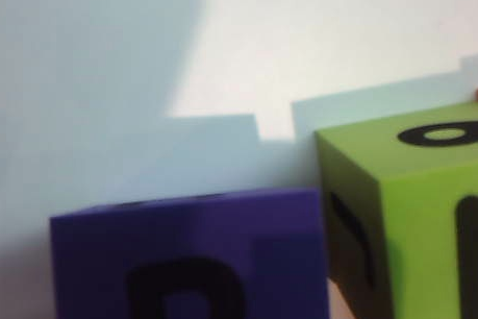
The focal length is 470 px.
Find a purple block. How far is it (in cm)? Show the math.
Position in the image: (193, 296)
Edges: (57, 309), (326, 293)
Apparent size = sqrt((326 - 57)^2 + (309 - 293)^2) = 269 px
True size: about 4.8 cm
Distance = focal length * true size / apparent size = 470 * 4.8 / 269 = 8.4 cm
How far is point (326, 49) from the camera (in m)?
0.13
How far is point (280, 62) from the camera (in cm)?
13.1
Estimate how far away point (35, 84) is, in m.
0.13
